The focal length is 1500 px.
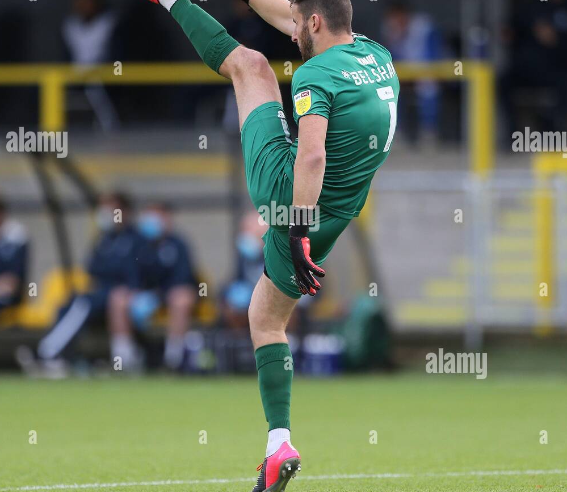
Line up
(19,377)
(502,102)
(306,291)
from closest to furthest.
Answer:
(306,291) < (19,377) < (502,102)

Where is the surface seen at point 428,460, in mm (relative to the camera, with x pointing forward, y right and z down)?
(8617, 830, 1231)

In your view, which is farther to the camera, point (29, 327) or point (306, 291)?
point (29, 327)

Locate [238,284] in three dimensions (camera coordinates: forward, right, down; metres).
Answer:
(15.78, -0.47, 0.41)

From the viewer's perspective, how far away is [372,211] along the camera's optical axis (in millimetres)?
17417

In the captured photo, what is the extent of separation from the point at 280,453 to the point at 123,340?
30.4 feet

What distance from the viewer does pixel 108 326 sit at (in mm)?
16243

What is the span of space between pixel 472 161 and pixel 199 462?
10060 millimetres

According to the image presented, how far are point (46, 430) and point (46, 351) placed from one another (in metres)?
5.50

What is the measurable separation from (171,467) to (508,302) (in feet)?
27.9

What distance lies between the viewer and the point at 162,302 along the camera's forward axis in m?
16.2

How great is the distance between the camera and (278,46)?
19.2m

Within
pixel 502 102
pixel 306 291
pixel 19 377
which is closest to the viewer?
pixel 306 291

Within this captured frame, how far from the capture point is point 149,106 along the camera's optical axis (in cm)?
1999

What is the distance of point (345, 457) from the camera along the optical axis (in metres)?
8.87

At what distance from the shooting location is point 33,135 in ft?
54.9

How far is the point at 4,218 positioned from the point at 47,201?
1.73ft

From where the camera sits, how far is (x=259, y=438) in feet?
33.3

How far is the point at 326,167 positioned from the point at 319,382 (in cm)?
825

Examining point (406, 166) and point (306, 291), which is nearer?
point (306, 291)

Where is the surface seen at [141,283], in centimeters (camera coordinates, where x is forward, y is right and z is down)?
(1618, -153, 40)

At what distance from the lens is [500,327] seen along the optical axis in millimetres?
16275

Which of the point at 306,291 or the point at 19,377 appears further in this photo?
the point at 19,377
